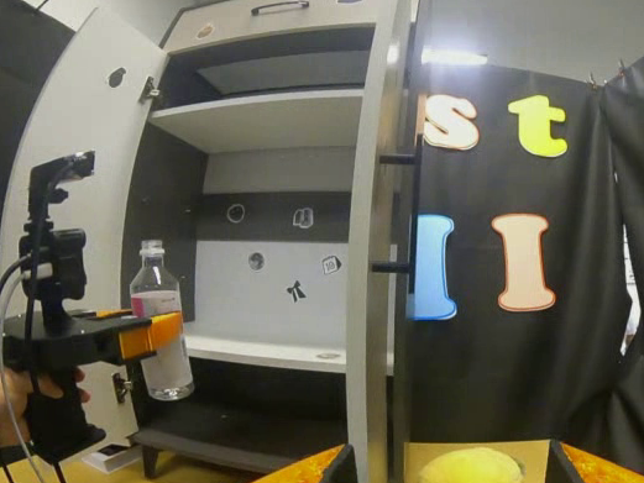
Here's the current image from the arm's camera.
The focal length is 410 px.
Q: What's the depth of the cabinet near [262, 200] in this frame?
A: 485 mm
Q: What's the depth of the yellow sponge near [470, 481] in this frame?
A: 304 mm
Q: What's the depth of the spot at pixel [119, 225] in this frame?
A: 389 mm
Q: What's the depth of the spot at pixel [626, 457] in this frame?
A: 375 mm
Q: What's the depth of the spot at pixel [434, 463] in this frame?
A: 347 mm
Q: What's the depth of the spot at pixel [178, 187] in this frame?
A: 457 mm
